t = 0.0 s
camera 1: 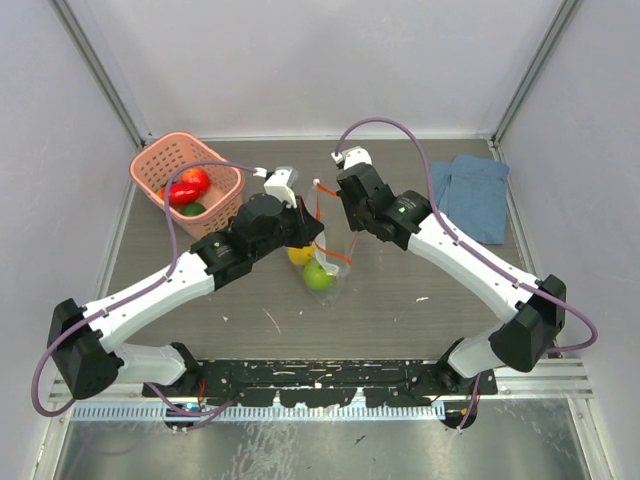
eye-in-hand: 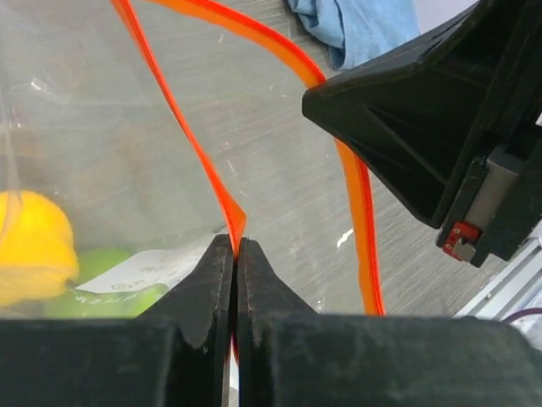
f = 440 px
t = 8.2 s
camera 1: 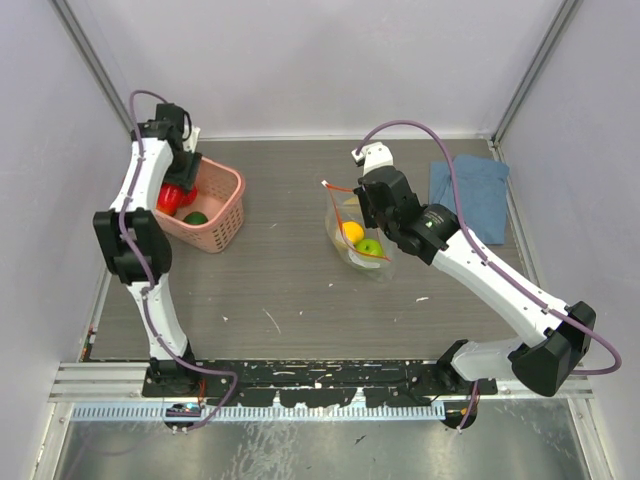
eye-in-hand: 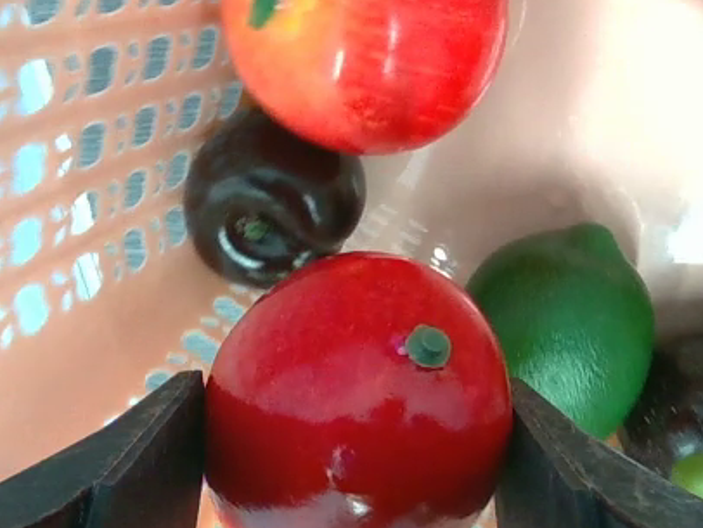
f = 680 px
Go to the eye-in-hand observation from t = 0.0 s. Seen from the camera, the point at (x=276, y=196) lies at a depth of 45.0 centimetres.
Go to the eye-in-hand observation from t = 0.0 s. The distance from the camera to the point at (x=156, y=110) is 39.5 centimetres.
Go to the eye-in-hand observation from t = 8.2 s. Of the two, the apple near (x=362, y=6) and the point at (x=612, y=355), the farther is the point at (x=612, y=355).
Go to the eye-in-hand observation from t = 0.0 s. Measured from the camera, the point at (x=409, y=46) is 15.9 centimetres away.
